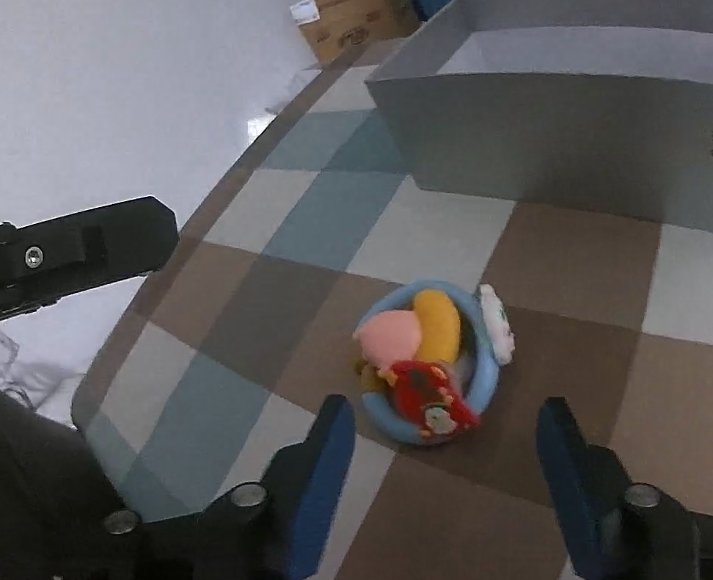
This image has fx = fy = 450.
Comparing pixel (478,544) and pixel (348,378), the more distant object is pixel (348,378).
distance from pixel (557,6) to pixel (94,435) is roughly 34.4 centimetres
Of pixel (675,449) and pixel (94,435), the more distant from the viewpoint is pixel (94,435).
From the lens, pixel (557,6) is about 17.5 centimetres away.
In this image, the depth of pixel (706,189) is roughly 11.4 centimetres.
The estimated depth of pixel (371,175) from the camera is 23.9 centimetres.
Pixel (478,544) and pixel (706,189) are 13.5 centimetres apart.
